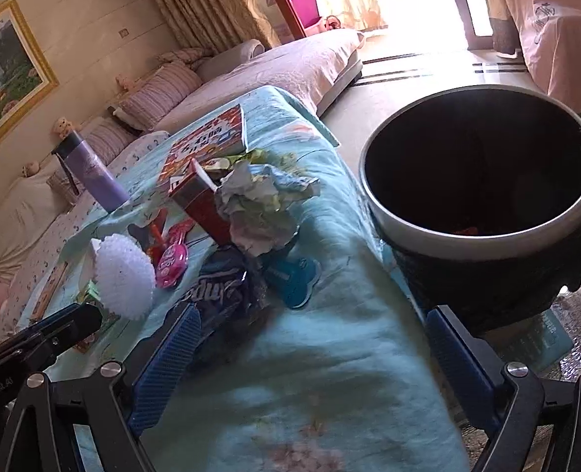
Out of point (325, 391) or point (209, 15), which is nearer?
point (325, 391)

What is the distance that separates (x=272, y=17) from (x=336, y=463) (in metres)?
2.86

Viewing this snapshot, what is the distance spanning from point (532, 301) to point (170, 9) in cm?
326.5

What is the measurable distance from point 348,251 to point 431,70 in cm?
188.7

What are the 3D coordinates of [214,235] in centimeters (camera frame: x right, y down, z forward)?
(-6.9, -0.1, 26.9)

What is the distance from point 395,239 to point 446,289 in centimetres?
5.0

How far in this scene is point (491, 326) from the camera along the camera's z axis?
192 mm

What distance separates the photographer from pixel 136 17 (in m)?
2.08

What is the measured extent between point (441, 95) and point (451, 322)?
0.848ft

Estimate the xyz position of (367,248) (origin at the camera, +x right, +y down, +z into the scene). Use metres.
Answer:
(0.055, 0.009, 0.212)

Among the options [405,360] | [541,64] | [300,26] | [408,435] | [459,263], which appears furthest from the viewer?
[300,26]

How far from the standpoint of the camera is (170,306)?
274 mm

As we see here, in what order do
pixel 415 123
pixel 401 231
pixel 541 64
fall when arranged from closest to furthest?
pixel 401 231 < pixel 415 123 < pixel 541 64

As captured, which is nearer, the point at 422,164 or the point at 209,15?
the point at 422,164

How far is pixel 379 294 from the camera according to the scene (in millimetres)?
176

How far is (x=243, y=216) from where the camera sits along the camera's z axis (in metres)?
0.22

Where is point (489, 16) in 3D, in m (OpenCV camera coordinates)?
(1.190, -1.330, 1.171)

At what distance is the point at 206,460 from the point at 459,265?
0.20 meters

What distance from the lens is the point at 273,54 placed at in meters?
1.75

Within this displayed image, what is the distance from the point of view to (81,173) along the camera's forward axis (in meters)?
0.49

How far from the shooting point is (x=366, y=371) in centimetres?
13.9

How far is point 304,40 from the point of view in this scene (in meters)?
1.73

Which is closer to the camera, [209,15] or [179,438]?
[179,438]
